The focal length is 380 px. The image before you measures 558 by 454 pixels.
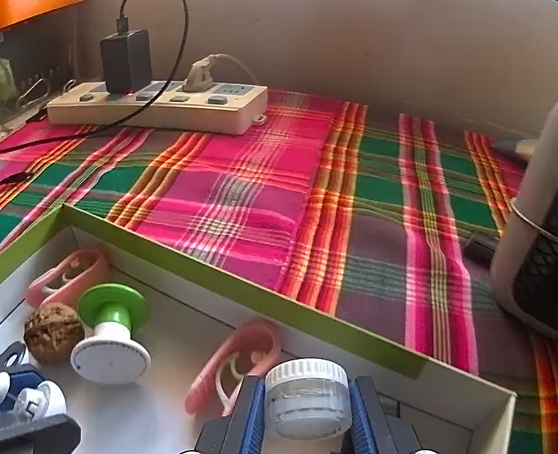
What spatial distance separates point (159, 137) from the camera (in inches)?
13.21

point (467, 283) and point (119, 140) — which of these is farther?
point (119, 140)

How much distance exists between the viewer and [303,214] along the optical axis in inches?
9.71

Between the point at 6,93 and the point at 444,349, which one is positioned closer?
the point at 444,349

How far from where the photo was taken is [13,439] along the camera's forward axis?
0.275 ft

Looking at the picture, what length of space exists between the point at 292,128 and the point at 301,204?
0.127 meters

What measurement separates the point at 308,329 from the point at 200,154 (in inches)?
8.19

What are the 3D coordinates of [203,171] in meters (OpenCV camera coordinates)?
(-0.056, -0.042, 0.282)

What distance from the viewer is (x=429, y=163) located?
0.322 meters

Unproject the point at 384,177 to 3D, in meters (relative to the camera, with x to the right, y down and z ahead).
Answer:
(0.083, -0.041, 0.294)

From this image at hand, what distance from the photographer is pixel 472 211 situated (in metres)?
0.267

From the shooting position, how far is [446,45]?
0.376 m

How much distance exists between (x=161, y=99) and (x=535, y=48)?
41.0 cm

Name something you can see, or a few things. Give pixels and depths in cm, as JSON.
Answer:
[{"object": "small jar", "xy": [306, 400], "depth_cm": 10.0}]

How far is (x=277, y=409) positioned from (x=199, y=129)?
0.291 meters

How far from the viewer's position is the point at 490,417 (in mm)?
119

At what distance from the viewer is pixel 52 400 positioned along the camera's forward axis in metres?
0.110

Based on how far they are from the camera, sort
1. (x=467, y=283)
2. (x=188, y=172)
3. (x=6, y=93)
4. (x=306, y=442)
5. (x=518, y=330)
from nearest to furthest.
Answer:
1. (x=306, y=442)
2. (x=518, y=330)
3. (x=467, y=283)
4. (x=188, y=172)
5. (x=6, y=93)
